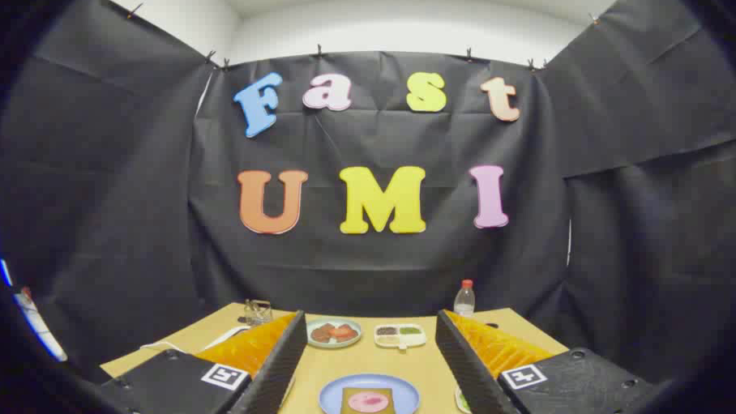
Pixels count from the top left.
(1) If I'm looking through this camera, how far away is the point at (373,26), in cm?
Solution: 115.8
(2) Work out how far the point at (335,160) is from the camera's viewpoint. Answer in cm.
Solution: 109.5
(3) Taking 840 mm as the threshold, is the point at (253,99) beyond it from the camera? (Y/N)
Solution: Y.
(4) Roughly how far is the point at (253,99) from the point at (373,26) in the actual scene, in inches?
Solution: 33.1
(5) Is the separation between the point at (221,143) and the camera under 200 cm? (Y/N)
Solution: Y.
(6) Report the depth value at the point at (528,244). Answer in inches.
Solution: 39.1
